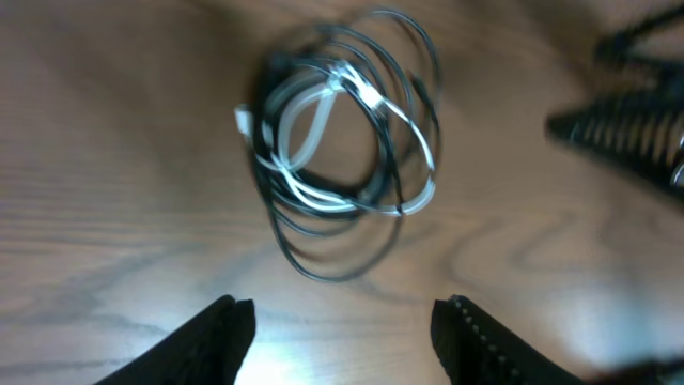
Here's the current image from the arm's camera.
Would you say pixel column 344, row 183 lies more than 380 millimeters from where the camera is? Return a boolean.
false
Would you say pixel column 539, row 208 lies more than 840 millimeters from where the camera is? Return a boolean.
false
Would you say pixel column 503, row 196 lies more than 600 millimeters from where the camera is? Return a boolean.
false
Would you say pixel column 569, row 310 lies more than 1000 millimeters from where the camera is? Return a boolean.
false
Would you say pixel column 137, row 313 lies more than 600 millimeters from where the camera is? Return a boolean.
false
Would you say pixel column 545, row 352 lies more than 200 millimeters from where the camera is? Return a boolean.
true
